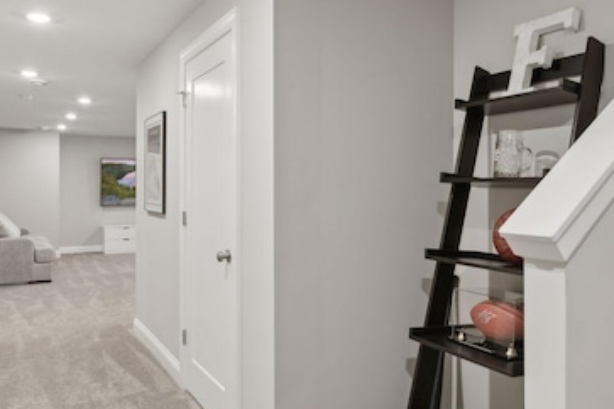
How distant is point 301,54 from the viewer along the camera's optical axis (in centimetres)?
227

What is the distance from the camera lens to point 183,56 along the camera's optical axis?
10.9 feet

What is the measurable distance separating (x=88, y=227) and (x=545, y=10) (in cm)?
1019

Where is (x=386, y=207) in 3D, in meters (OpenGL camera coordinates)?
(0.36, -0.01, -2.50)

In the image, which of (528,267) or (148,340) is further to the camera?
(148,340)

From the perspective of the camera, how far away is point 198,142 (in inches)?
123

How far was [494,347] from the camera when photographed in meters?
1.98

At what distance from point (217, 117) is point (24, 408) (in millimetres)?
1936

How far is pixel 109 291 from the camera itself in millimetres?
6635

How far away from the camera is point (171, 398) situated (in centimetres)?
325

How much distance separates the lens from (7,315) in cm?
540

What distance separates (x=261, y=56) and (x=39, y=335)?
3.52 m

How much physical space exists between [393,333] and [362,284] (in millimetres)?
288

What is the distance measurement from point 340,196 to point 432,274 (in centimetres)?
62

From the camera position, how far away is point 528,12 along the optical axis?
2.33m

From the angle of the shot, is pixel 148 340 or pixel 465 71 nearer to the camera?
pixel 465 71

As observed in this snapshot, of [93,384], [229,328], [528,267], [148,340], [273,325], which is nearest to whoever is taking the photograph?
[528,267]

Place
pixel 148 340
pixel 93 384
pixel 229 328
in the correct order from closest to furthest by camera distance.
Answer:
pixel 229 328
pixel 93 384
pixel 148 340

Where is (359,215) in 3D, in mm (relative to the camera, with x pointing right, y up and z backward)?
(230, -47, -2431)

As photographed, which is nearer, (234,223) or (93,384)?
(234,223)

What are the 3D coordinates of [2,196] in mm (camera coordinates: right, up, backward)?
(-5148, 132, -9502)

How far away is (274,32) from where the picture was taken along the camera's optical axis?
221cm

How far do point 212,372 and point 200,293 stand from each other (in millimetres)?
436
